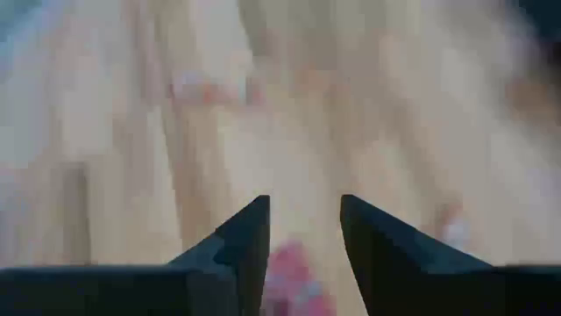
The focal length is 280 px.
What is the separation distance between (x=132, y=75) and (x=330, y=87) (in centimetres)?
17.4

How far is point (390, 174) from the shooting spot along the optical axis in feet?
0.648

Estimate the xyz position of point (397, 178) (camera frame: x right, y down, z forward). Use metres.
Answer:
(0.079, 0.013, 0.196)

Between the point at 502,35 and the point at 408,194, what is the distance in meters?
0.152

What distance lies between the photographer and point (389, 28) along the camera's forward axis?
0.771ft

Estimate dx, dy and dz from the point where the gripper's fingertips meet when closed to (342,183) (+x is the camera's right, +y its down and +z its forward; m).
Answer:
(0.032, -0.003, 0.090)

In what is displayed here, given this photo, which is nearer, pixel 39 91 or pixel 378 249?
pixel 378 249

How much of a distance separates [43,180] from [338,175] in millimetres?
235

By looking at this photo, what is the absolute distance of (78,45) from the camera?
0.268 meters

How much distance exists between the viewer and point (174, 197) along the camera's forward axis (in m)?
0.210

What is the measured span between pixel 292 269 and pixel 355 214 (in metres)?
0.112

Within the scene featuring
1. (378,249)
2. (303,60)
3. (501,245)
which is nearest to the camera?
(378,249)

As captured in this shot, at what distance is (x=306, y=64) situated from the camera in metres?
0.233

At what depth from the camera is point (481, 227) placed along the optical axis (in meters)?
0.180

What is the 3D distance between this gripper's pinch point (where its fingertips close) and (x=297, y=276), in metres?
0.093

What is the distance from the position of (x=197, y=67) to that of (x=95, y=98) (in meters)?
0.095

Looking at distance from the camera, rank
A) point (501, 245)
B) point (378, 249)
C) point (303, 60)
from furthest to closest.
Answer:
1. point (303, 60)
2. point (501, 245)
3. point (378, 249)

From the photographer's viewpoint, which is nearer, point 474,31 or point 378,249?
point 378,249

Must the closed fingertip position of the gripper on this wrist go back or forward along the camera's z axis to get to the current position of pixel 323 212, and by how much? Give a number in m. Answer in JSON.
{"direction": "forward", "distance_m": 0.085}

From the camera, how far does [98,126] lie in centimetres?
23.7

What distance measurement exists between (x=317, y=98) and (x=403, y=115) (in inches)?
2.57

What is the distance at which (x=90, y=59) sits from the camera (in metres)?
0.261

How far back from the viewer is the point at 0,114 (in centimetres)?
25.2

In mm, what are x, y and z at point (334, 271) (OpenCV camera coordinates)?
(33, 72, 183)

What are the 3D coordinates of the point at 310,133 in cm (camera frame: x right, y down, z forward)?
(2.1, -2.0, 21.4)

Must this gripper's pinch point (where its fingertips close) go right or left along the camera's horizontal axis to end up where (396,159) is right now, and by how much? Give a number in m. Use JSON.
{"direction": "right", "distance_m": 0.070}
